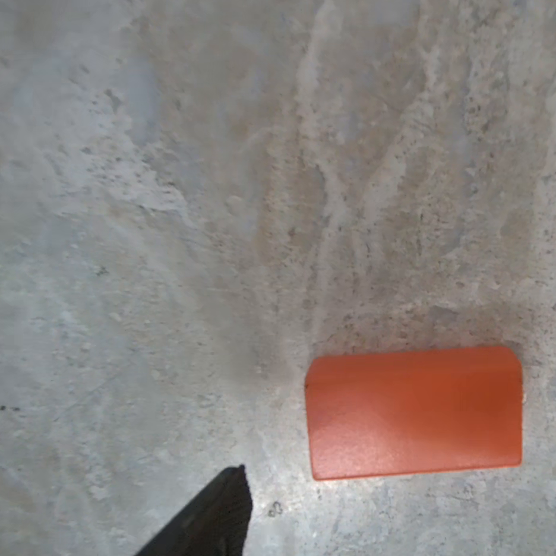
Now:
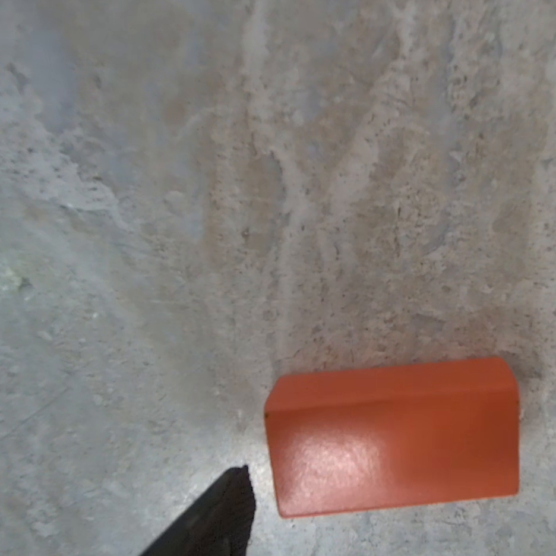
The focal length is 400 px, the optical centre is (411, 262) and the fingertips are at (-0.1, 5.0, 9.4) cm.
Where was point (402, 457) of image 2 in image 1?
[419, 431]
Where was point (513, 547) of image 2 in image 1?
[516, 524]
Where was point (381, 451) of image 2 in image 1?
[401, 425]
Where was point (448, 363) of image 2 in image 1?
[461, 350]
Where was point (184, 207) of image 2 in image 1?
[241, 209]
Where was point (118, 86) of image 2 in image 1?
[194, 108]
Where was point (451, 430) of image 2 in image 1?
[463, 406]
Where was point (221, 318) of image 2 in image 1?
[267, 305]
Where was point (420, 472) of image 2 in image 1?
[435, 444]
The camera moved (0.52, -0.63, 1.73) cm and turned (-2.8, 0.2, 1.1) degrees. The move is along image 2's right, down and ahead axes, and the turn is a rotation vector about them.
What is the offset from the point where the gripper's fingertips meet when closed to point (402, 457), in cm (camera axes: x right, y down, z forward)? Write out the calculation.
Same point in image 1: (419, 431)
Lens distortion: small
Without the rotation = (419, 431) rotated by (2.8, -0.2, -1.1) degrees = (420, 408)
Parallax in y = 408 − 457 = -49 px
Pixels from centre = 408 − 262 = 146 px
Depth = (focal length × move down − pixels from centre × move ahead) ÷ parallax = (400 × (-0.63) − 146 × 1.73) ÷ (-49) = (-252 − 252.58) ÷ (-49) = -504.58 ÷ (-49) = 10.3 cm
Right of the camera ≈ -0.2 cm
Down from the camera ≈ 4.7 cm
Offset = (right, down, depth) − fingertips = (-0.2, 4.7, 10.3) − (-0.1, 5.0, 9.4) = (-0.1, -0.3, 0.9) cm
Is that point where the fingertips would close? maybe
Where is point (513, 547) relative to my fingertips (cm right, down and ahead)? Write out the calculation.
Same point in image 1: (516, 524)
Lens distortion: small
Without the rotation = (516, 524) rotated by (2.8, -0.2, -1.1) degrees = (516, 495)
Parallax in y = 495 − 547 = -52 px
Pixels from centre = 495 − 262 = 233 px
Depth = (focal length × move down − pixels from centre × move ahead) ÷ parallax = (400 × (-0.63) − 233 × 1.73) ÷ (-52) = (-252 − 403.09) ÷ (-52) = -655.09 ÷ (-52) = 12.6 cm
Right of the camera ≈ 3.2 cm
Down from the camera ≈ 8.4 cm
Offset = (right, down, depth) − fingertips = (3.2, 8.4, 12.6) − (-0.1, 5.0, 9.4) = (3.3, 3.4, 3.2) cm
Is that point where the fingertips would close? no
